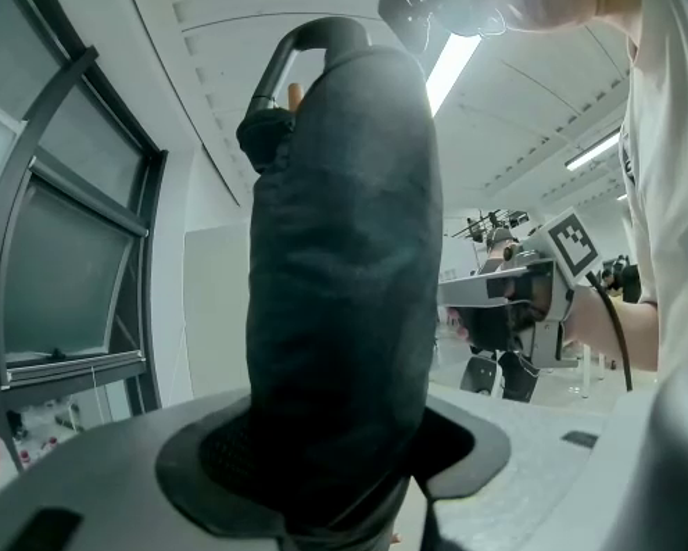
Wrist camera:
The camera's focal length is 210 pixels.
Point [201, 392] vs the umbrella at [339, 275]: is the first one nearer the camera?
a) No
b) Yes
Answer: a) No
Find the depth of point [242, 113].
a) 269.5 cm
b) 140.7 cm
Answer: b) 140.7 cm
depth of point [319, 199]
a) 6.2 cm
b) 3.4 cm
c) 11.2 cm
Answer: a) 6.2 cm
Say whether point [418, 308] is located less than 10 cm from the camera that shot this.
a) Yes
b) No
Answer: a) Yes
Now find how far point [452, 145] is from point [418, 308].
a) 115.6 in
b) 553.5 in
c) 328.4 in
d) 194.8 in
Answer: a) 115.6 in
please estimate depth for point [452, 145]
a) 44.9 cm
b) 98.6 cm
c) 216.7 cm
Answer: c) 216.7 cm
